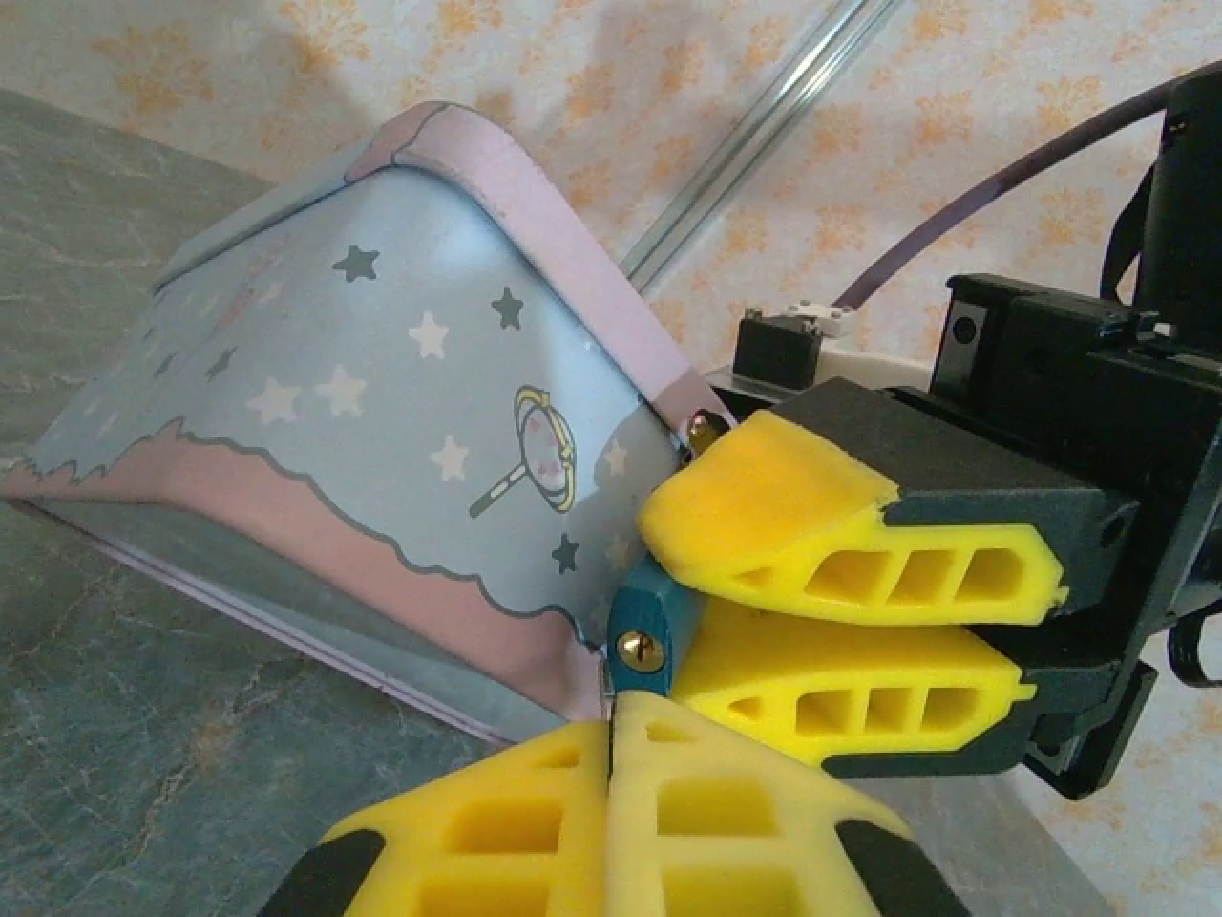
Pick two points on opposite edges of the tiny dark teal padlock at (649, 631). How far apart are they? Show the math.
Real span ≈ 1.5 cm
Edges: (610, 618), (690, 645)
Span in the image = √((690 − 610)² + (645 − 618)²) = 84 px
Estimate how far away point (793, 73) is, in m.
0.70
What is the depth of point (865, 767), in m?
0.14
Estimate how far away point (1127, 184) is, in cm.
58.9
